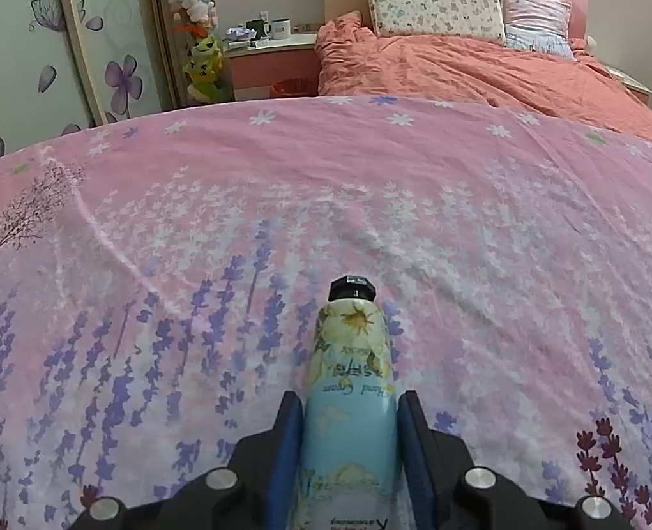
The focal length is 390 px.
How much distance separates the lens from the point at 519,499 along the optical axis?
2.37 inches

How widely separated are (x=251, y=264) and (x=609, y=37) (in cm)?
284.8

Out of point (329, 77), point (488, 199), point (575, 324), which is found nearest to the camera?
point (575, 324)

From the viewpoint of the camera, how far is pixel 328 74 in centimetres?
125.0

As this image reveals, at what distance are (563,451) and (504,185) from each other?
164 millimetres

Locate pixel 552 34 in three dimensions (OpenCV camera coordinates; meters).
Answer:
(1.161, -1.291, 1.577)

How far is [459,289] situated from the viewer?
0.161 m

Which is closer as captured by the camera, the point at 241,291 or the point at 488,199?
the point at 241,291

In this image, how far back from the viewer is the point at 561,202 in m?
0.210

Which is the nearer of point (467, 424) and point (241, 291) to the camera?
point (467, 424)

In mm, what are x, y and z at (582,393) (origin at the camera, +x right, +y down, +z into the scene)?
(98, 47, 121)

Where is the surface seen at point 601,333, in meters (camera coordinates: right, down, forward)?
(0.121, 0.027, 0.140)

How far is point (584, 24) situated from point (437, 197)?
2.464m

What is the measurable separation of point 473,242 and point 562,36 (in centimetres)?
226.3

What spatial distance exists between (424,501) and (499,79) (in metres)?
1.477

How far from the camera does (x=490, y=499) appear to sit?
0.199 feet

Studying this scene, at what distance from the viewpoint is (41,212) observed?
23.2cm

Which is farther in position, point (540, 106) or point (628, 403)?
point (540, 106)

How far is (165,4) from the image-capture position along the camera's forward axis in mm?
1589

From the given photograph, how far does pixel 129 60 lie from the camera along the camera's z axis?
1478 millimetres

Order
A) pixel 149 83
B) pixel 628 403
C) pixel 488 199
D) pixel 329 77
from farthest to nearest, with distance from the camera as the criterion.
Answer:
pixel 149 83 > pixel 329 77 > pixel 488 199 > pixel 628 403

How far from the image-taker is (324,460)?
3.68 inches

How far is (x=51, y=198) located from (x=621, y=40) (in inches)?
117.11
